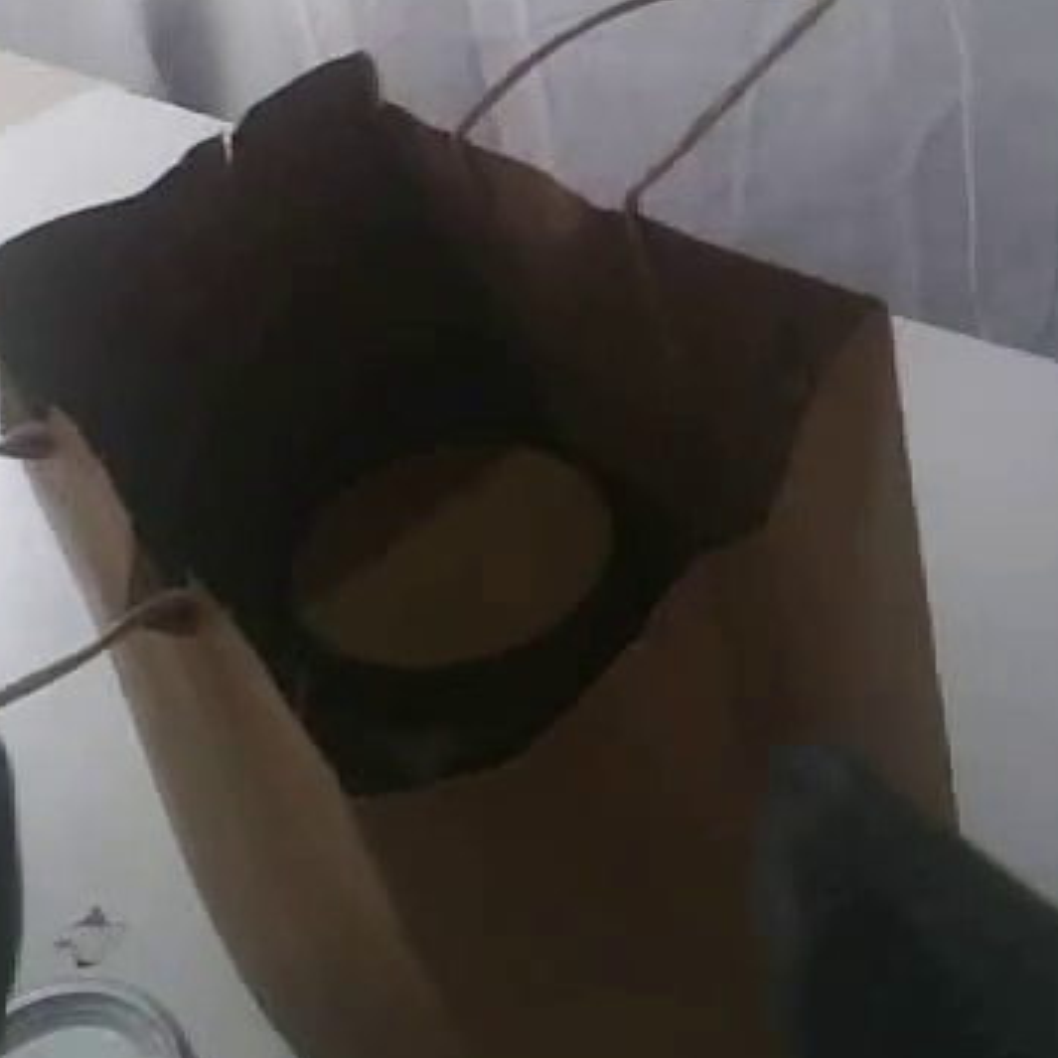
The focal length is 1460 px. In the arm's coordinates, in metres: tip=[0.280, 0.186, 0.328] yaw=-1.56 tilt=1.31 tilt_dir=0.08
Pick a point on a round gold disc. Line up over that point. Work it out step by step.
Round gold disc: pixel (445, 552)
Spot straight below the gripper: below the picture
Gap right in the picture ≈ -0.022 m
Gap up in the picture ≈ 0.237 m
Picture right, in the arm's axes = (cos(yaw), sin(yaw)) = (cos(-1.56), sin(-1.56)) = (0.011, -1.000)
Picture up, in the arm's axes = (-sin(yaw), cos(yaw)) = (1.000, 0.011)
Move = gap right × picture right + gap up × picture up = -0.022 × (0.011, -1.000) + 0.237 × (1.000, 0.011) = (0.237, 0.025) m
New position = tip + move = (0.280, 0.186) + (0.237, 0.025) = (0.517, 0.211) m
Distance to move = √(0.237² + 0.025²) = 0.238 m
Lined up to begin with (within 0.02 m)? 0.238 ≥ 0.02, so no
